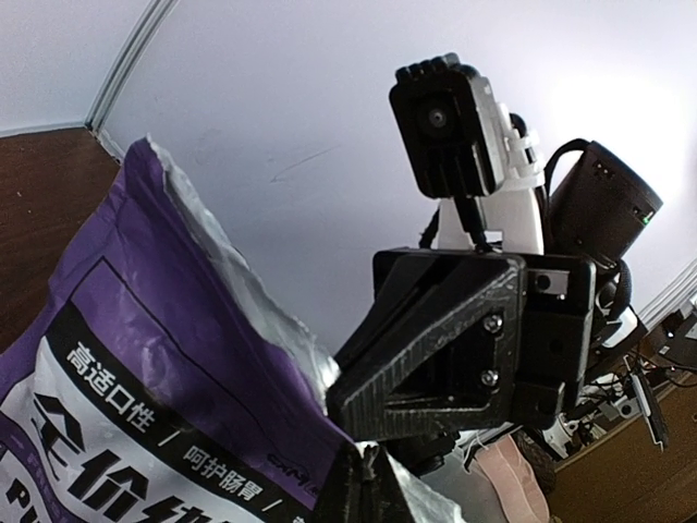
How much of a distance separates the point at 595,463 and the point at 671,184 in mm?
2196

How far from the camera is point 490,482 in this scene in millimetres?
671

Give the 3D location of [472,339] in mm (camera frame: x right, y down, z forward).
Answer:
(41, 24, 126)

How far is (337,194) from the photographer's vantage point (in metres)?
0.566

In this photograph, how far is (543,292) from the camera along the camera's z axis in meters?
0.131

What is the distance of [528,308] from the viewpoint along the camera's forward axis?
0.139 meters

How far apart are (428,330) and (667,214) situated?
66.4 centimetres

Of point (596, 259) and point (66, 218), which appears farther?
point (66, 218)

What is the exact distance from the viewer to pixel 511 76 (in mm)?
462

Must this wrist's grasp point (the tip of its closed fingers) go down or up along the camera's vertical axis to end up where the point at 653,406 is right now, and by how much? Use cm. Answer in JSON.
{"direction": "down", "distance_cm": 17.6}

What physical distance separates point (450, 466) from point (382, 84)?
677 millimetres

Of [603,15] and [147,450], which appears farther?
[603,15]

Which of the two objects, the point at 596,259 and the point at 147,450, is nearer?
the point at 147,450

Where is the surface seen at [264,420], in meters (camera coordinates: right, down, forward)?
(-0.029, 0.046, 0.107)

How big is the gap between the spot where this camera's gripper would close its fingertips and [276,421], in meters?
0.030

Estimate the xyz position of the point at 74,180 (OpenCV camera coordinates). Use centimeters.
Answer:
(-42.9, -14.0, 43.0)

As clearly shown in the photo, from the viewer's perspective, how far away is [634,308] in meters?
0.551

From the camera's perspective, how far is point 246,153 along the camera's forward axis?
560mm

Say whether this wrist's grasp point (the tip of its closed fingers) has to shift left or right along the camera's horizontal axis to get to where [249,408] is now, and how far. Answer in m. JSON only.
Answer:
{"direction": "left", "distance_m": 0.035}

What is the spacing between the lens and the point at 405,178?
0.542m

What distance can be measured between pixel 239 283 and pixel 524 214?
123mm

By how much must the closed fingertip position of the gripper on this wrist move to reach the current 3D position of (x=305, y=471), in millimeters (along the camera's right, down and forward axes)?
(-19, 13, 16)

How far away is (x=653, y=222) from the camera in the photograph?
0.495 metres

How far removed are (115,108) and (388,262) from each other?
697 millimetres

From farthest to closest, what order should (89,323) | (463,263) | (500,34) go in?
(500,34) → (463,263) → (89,323)

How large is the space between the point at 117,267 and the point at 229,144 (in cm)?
53.2

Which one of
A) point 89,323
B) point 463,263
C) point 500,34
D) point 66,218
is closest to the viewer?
point 89,323
